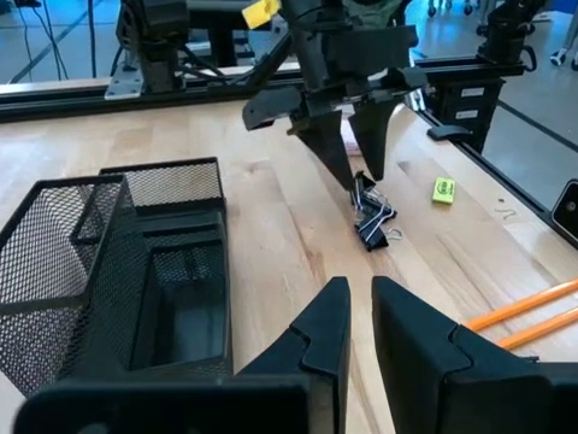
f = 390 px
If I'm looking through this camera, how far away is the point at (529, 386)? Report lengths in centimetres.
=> ~3.6 cm
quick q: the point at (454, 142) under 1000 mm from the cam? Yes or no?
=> yes
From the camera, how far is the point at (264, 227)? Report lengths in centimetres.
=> ~36.9 cm
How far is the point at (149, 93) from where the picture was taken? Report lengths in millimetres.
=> ~606 mm
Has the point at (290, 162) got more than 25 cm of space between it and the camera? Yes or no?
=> yes
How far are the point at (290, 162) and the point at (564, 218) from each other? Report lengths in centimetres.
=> ~28.8 cm
